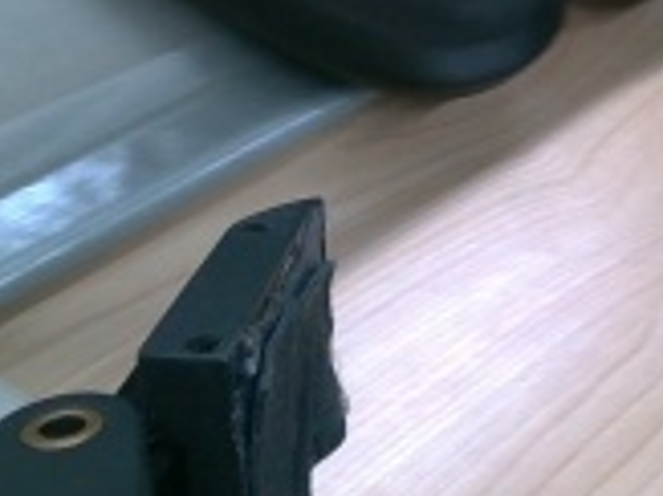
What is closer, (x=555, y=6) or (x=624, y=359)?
(x=624, y=359)

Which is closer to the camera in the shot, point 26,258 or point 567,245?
point 26,258

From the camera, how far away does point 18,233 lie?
226 mm

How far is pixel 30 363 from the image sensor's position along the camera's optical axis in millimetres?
215

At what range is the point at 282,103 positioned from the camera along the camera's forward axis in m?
0.255

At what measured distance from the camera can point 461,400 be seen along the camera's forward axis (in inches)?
8.57

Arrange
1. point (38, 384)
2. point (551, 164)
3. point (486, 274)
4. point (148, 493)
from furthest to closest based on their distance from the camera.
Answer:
point (551, 164) > point (486, 274) > point (38, 384) > point (148, 493)

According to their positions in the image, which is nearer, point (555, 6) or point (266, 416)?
point (266, 416)

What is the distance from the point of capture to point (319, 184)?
0.250m

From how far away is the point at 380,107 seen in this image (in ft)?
0.877

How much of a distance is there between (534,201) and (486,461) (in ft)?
0.270

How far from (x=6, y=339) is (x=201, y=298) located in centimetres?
14.6

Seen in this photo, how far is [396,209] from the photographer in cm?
24.8

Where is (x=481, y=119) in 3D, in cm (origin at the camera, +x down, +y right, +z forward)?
(-4.0, 4.7, 26.9)

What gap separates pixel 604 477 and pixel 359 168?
0.108m

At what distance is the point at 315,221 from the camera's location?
10.6 centimetres

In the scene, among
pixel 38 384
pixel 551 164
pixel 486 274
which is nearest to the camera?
pixel 38 384

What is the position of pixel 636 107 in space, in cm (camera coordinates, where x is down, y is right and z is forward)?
(-4.6, 10.0, 27.9)

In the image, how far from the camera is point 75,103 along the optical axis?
25.1cm

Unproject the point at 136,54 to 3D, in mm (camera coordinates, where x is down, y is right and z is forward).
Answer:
(-55, -54, 262)

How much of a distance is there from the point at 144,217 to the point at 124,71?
0.050 metres
